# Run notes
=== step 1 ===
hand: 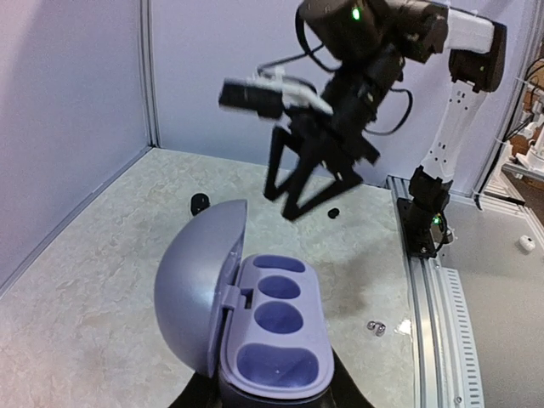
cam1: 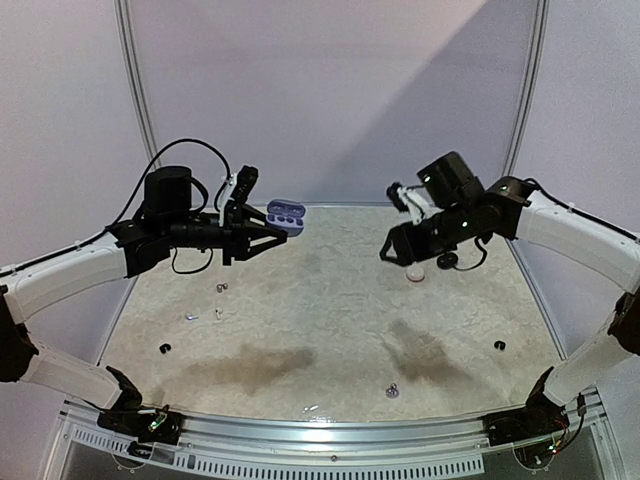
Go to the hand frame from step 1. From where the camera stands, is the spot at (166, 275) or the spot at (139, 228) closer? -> spot at (166, 275)
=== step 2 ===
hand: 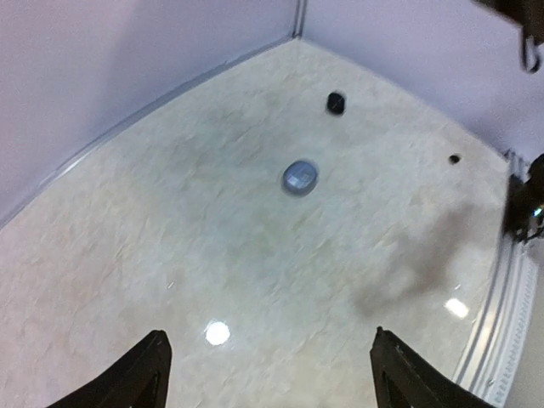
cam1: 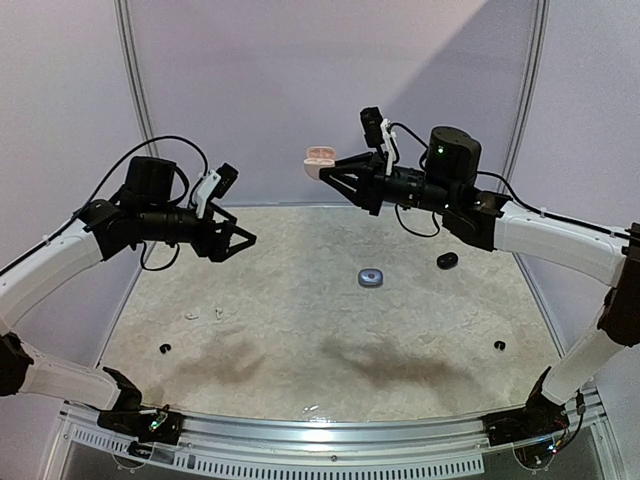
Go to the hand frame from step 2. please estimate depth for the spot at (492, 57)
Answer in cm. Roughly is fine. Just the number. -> 50
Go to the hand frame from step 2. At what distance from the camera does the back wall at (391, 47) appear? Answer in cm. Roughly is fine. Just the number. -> 68
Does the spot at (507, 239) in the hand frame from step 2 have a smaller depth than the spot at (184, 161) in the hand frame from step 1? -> Yes.
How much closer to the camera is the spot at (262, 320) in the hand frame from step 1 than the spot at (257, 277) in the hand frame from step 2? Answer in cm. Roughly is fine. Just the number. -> 30
